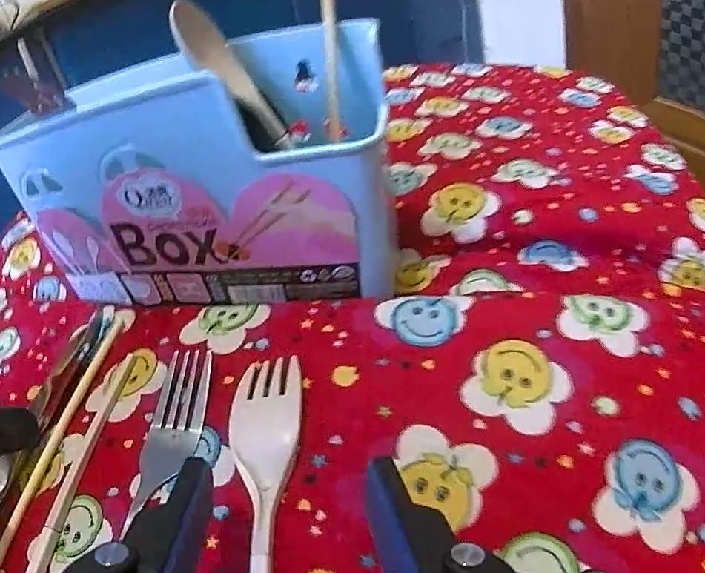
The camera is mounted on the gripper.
Input: How far away does pixel (373, 229) sit from the point where this was shot? Answer in m. Round it.
Output: It's 0.18 m away.
Input: Give the depth of the metal fork at (174, 425) relative to the camera. Answer in m. Round it.
Output: Somewhere near 0.16 m.
Input: If you measured from the camera, would pixel (246, 483) or the chopstick at (328, 25) be closer?
Output: Looks like pixel (246, 483).
Input: Depth of pixel (65, 75) from the viewer? Answer in m. Round it.
Output: About 0.54 m from the camera.
